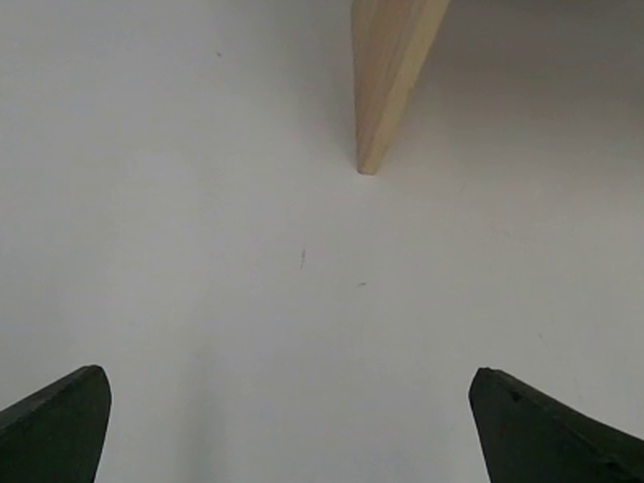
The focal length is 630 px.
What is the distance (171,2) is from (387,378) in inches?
15.13

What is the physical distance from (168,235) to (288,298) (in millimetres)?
96

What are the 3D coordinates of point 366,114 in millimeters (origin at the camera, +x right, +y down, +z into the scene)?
(34, -98, 498)

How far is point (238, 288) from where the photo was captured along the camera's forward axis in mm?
426

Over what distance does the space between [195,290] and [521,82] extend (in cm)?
37.2

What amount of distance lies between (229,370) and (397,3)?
269mm

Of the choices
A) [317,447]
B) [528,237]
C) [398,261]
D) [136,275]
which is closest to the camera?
[317,447]

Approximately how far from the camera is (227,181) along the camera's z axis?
473 millimetres

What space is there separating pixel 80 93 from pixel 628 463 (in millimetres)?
490

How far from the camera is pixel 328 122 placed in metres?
0.526

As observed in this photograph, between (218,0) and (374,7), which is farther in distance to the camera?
(218,0)

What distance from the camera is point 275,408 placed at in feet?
1.261

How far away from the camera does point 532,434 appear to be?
11.2cm

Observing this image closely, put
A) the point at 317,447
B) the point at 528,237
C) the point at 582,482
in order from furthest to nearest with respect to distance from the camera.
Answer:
the point at 528,237
the point at 317,447
the point at 582,482

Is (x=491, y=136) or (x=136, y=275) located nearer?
(x=136, y=275)

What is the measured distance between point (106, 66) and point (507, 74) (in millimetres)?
359

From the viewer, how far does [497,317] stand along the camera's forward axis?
45.3 cm

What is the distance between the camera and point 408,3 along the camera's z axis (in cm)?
41.0

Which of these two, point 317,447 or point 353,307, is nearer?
point 317,447

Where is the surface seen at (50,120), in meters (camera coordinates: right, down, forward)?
(-0.206, -0.091, 0.474)

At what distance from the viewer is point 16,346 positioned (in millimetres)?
374

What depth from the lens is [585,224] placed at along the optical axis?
51.9 centimetres

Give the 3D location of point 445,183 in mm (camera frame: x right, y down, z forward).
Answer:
(99, -46, 514)
